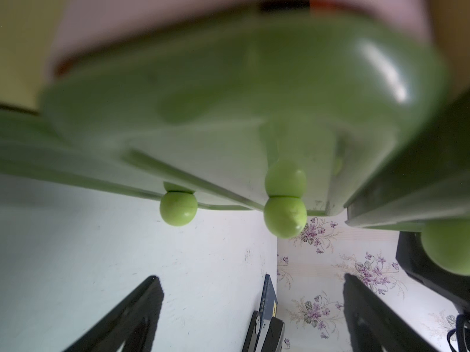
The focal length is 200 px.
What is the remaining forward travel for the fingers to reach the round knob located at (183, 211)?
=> around 37mm
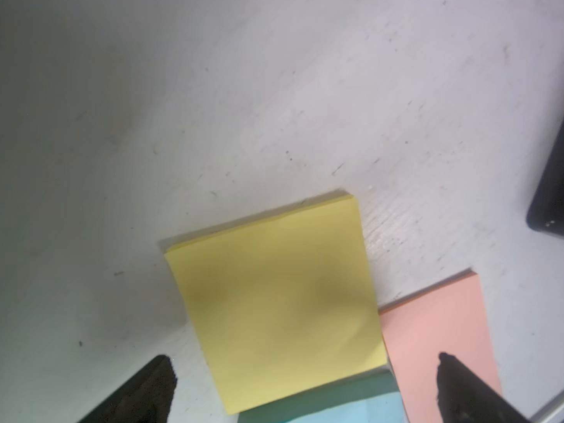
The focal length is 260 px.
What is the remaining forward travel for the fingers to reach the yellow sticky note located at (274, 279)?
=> around 27mm
